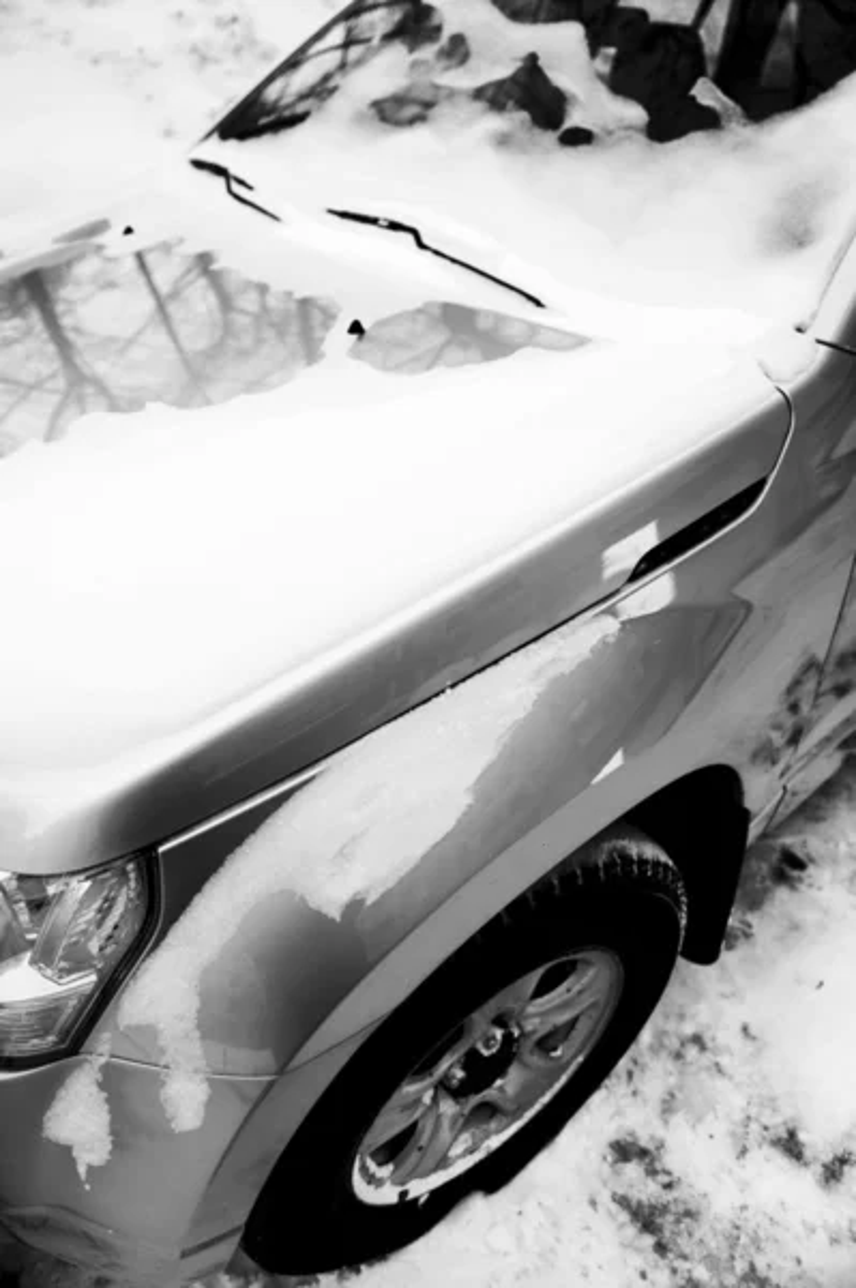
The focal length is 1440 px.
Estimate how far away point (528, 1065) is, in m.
1.916
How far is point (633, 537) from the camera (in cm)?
159.8
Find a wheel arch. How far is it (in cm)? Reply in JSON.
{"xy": [468, 915], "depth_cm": 151.6}
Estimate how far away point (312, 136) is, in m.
2.226
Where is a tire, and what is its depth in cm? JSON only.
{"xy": [440, 1022], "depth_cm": 158.4}
